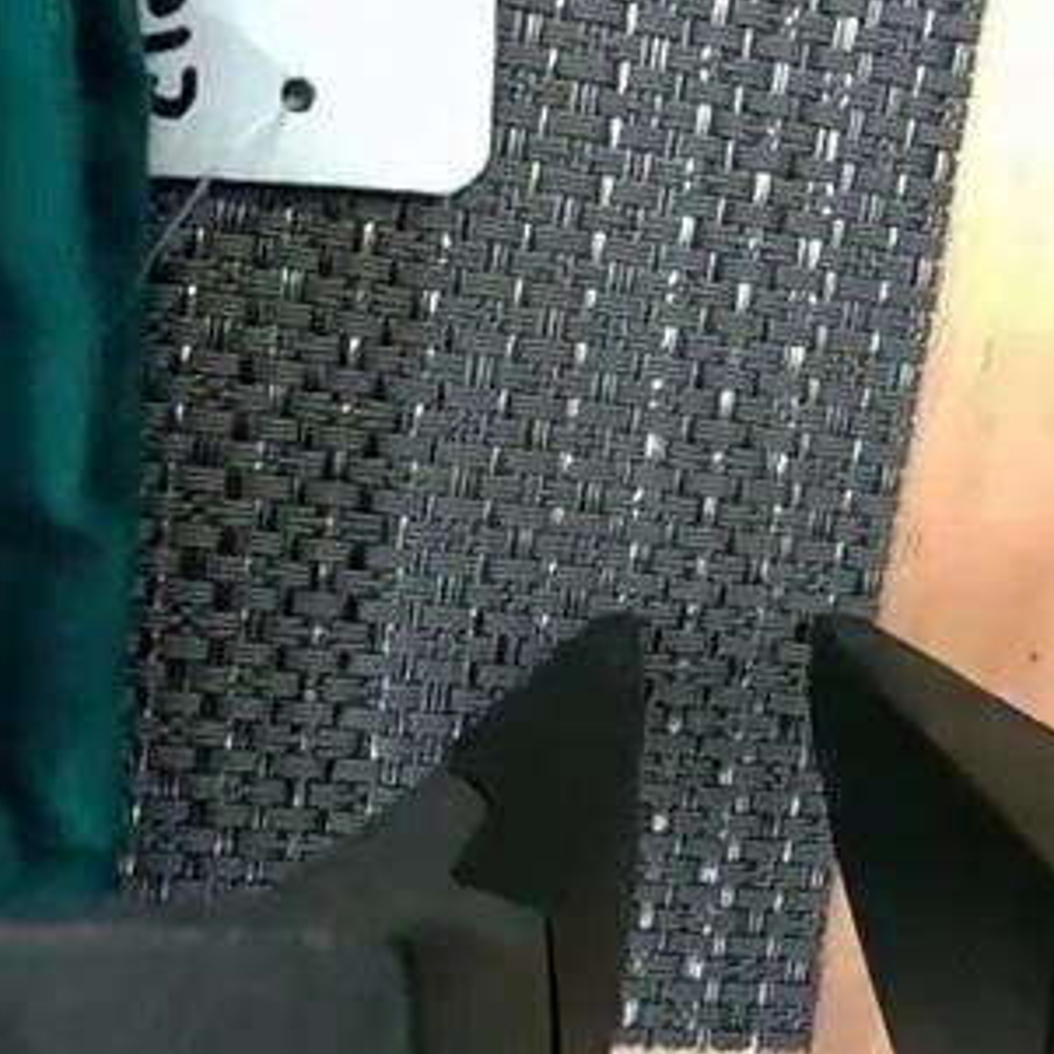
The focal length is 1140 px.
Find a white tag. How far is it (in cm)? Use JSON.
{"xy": [320, 1], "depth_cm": 10.3}
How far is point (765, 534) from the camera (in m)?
0.12
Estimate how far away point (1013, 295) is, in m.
0.12
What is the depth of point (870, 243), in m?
0.12
